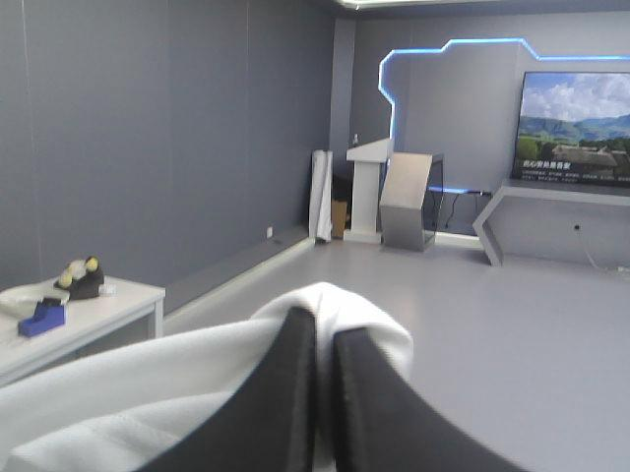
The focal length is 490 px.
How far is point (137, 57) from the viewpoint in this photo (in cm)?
300.9

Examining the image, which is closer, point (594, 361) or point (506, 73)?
point (594, 361)

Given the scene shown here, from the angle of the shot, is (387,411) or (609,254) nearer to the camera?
(387,411)

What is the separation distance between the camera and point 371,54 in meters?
5.803

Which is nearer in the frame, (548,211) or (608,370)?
(608,370)

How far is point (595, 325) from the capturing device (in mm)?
3426

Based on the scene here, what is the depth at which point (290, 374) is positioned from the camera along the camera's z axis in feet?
0.282

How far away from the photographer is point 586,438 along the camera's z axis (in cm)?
215.7

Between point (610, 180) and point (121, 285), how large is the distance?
190.24 inches

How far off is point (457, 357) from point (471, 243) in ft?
9.653

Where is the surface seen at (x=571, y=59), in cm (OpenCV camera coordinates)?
(259.6, -155.2, 495.3)

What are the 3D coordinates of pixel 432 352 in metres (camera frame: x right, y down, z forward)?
(0.706, 0.832, 2.910)

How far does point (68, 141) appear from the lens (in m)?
2.627

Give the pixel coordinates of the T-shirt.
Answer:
(334, 305)

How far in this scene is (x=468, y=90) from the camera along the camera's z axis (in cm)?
543.6

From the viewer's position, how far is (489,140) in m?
5.443

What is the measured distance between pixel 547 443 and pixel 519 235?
10.970 feet

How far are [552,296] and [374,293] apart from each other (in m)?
1.463
